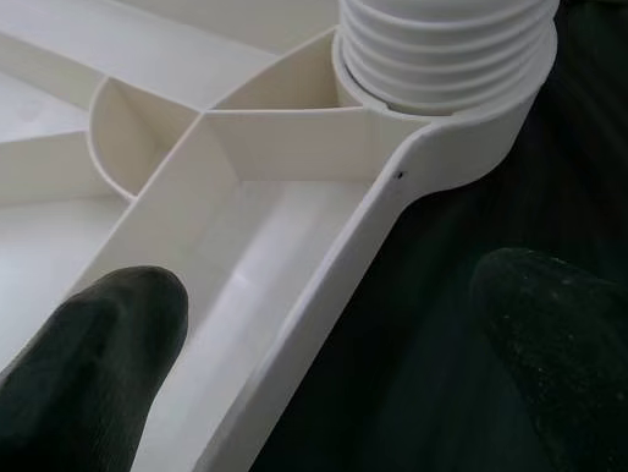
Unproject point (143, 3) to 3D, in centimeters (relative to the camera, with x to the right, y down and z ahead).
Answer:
(-8.8, -12.1, 25.2)

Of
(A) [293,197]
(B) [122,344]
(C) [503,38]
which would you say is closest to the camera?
(B) [122,344]

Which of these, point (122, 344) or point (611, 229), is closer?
point (122, 344)

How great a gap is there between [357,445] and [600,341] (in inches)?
3.75

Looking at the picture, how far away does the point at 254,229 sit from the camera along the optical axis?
0.617 feet

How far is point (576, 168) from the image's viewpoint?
182 mm

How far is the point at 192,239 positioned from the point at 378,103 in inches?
3.32

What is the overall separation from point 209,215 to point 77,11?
15.8 centimetres

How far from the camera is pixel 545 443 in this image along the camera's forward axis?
0.082m

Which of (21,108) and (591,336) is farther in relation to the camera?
(21,108)

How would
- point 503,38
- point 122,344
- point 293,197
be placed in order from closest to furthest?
point 122,344, point 503,38, point 293,197

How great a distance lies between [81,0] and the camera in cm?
26.3

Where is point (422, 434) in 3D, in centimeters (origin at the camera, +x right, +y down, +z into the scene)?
(3.2, 5.7, 14.5)

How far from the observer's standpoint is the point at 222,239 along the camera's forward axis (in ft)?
0.620

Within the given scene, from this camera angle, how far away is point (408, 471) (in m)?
0.141

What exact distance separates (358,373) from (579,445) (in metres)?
0.094

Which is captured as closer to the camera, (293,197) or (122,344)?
(122,344)

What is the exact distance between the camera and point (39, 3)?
264 millimetres

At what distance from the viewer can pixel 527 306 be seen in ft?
0.272

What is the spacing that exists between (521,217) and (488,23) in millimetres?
75

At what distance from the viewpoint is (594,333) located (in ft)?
0.230

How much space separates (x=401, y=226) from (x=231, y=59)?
0.118m

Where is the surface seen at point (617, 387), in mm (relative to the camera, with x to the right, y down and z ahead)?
(38, 19, 64)
